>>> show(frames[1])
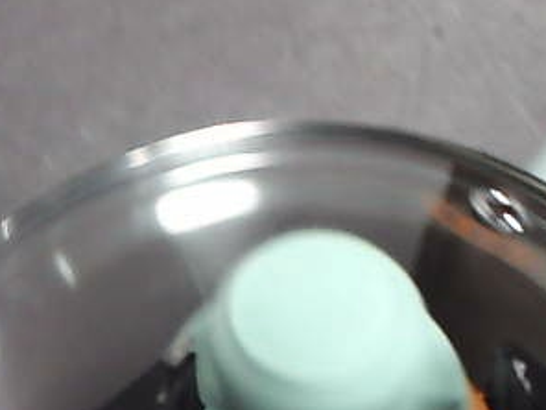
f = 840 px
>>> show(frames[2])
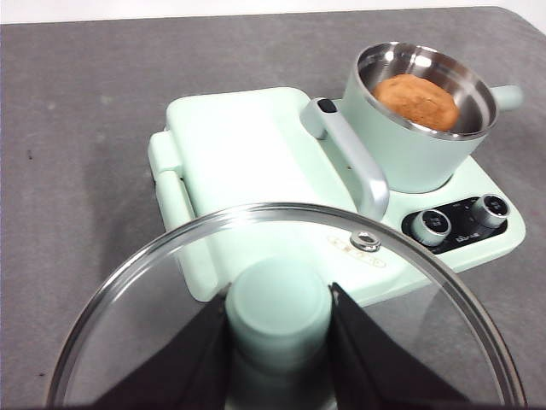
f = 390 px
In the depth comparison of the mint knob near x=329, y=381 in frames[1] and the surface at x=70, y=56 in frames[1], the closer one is the mint knob near x=329, y=381 in frames[1].
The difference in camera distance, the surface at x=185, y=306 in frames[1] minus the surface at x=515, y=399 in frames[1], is 97 millimetres.
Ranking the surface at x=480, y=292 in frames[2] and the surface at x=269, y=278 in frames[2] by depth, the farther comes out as the surface at x=480, y=292 in frames[2].
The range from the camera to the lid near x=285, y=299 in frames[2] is 107 millimetres.
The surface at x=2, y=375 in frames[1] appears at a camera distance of 177 millimetres.
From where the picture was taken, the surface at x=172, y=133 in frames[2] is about 384 millimetres away.
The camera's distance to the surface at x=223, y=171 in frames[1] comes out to 203 millimetres.
